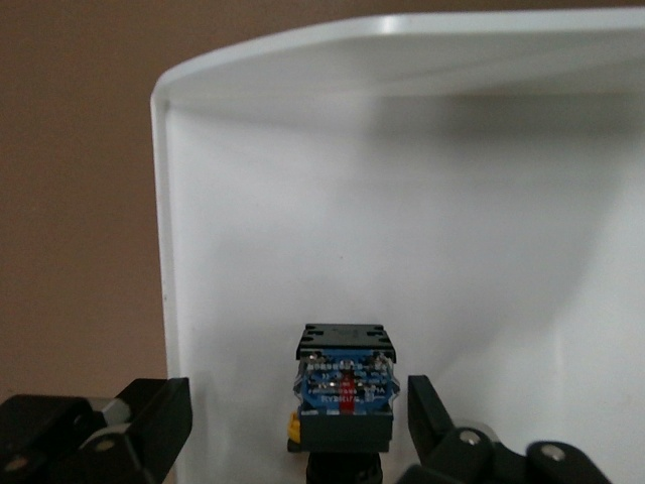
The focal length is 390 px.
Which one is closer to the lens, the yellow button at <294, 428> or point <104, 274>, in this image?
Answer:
The yellow button at <294, 428>
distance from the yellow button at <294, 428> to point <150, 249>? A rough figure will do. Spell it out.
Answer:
Eleven inches
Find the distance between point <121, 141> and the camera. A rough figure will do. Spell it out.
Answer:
Fourteen inches
